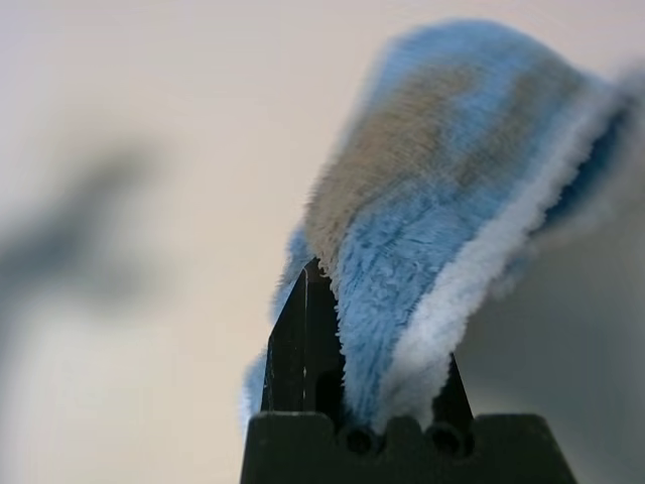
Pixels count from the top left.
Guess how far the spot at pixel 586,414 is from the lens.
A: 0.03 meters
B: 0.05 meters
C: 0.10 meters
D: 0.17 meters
D
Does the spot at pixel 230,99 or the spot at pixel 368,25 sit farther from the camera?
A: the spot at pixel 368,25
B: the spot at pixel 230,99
B
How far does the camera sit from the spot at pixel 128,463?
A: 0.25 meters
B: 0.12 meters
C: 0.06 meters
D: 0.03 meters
A
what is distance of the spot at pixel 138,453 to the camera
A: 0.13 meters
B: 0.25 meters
B
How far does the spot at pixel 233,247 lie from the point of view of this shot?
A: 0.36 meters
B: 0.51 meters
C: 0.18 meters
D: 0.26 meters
D
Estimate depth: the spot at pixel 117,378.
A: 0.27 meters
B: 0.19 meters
A
